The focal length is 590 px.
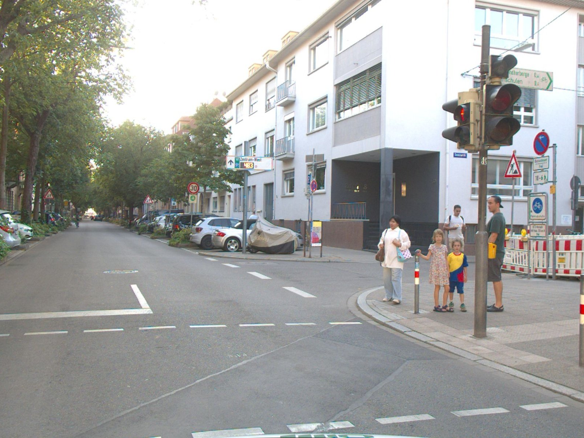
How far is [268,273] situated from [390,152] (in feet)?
33.3

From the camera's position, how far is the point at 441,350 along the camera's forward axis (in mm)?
7153

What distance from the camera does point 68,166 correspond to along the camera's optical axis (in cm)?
4518

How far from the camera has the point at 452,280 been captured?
9675 mm

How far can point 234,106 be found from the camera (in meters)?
47.9

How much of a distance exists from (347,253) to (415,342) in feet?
51.8

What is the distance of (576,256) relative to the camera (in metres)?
14.6

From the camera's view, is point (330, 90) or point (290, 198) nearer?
point (330, 90)

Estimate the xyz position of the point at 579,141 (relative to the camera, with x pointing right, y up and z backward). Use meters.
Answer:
(13.11, 3.36, -26.73)

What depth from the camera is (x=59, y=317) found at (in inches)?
343

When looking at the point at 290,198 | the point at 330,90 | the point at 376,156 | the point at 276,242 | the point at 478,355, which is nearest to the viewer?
the point at 478,355

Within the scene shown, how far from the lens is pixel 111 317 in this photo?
8.62 meters

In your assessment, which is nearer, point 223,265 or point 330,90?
point 223,265

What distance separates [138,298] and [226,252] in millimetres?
13238

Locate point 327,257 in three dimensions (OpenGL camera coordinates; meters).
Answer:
(1.28, -1.32, -21.16)

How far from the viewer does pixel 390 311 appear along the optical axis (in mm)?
9541

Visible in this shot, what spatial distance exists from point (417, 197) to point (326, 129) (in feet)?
19.9

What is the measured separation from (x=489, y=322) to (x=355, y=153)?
18.5 metres

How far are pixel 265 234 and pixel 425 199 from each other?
725 cm

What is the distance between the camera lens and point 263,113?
131 feet

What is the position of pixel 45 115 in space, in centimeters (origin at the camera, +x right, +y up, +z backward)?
(-1332, 535, -3189)

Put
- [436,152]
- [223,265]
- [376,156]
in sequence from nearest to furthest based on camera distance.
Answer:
[223,265]
[436,152]
[376,156]

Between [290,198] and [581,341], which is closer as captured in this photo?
[581,341]
